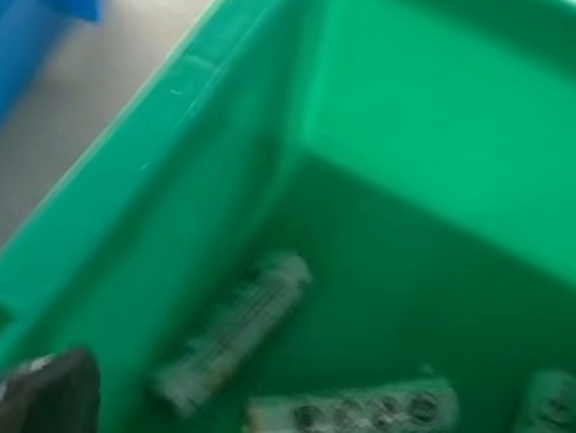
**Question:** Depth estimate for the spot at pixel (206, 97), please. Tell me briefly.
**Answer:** Roughly 160 mm.

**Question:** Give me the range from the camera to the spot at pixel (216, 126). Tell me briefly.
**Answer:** Around 172 mm.

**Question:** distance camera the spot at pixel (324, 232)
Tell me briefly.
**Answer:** I'd say 232 mm.

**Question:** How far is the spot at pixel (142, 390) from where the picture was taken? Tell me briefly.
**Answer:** Its depth is about 200 mm.

